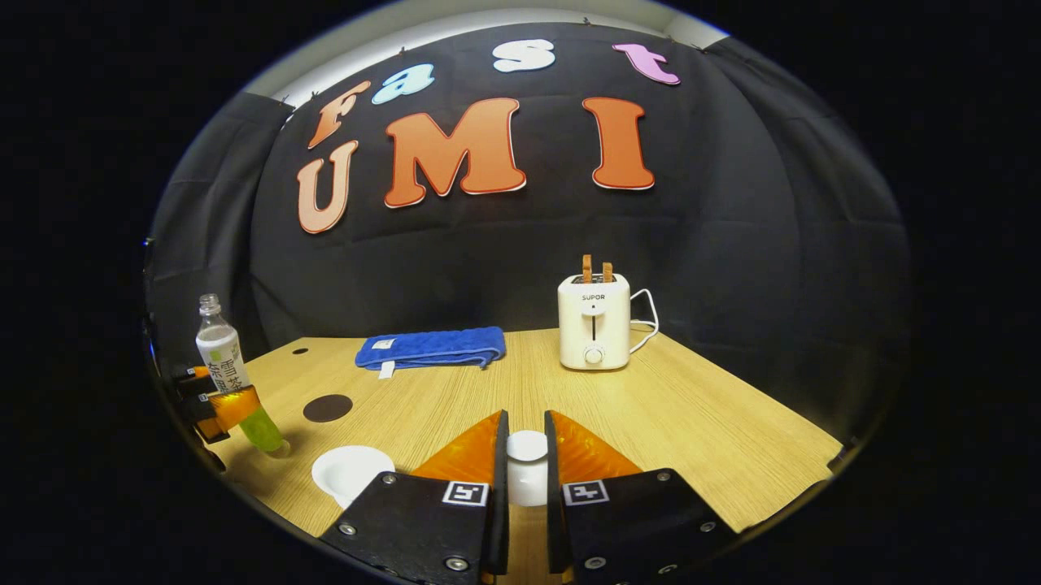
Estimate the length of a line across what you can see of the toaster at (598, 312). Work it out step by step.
Actual size ≈ 12.8 cm
Endpoints: (558, 314), (631, 312)
Apparent size = √((631 − 558)² + (314 − 312)²) = 73 px
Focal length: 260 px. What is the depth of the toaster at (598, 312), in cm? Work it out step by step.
Distance from the camera = focal length × actual size ÷ apparent size = 260 × 12.8 ÷ 73 = 45.6 cm
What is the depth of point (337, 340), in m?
0.732
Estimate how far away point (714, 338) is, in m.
0.573
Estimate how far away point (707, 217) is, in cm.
53.0
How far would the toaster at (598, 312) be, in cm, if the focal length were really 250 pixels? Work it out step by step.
Distance from the camera = focal length × actual size ÷ apparent size = 250 × 12.8 ÷ 73 = 43.8 cm
